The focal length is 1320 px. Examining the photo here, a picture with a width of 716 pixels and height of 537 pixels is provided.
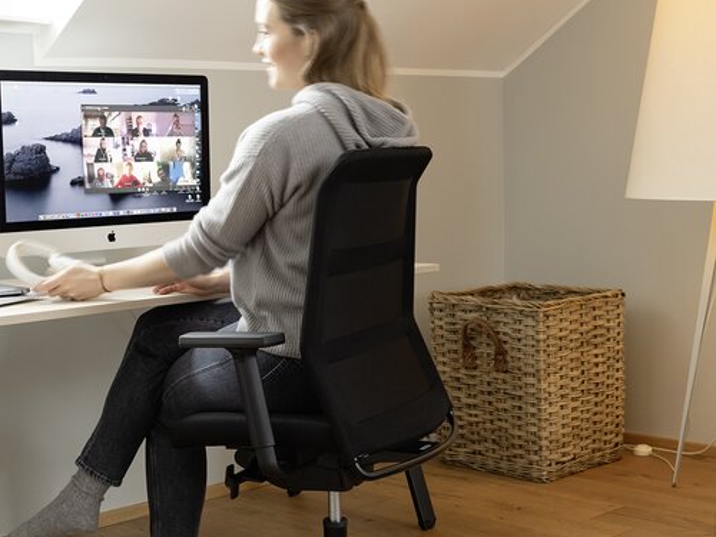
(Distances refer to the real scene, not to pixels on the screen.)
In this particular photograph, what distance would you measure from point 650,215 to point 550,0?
725mm

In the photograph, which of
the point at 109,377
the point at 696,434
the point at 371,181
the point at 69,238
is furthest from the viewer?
the point at 696,434

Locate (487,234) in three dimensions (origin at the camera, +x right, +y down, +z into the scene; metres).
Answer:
(0.43, -0.11, 4.37)

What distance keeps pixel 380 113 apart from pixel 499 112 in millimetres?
2033

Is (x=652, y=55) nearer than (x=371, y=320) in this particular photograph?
No

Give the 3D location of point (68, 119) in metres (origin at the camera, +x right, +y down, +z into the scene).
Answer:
(-0.61, -0.32, 2.80)

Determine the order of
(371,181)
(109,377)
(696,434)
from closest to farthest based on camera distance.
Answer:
(371,181) → (109,377) → (696,434)

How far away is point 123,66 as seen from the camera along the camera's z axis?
3.32m

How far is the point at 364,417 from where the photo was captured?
2.24 meters

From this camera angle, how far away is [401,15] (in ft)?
12.3

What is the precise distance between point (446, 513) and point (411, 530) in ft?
0.56

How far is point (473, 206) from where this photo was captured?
4.30 m

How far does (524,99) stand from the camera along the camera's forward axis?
4305 millimetres

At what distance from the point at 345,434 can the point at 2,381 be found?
1241 mm

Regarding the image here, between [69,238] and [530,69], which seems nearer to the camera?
[69,238]

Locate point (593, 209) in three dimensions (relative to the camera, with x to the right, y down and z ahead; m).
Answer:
(0.74, -0.19, 4.16)

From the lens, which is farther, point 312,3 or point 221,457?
point 221,457

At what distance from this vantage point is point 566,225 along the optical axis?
4243 millimetres

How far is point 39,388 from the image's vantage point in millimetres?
3200

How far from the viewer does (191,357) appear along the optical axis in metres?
2.45

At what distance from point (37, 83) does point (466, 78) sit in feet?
5.96

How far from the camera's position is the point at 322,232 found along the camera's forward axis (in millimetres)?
2129

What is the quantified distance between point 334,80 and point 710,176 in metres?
1.12
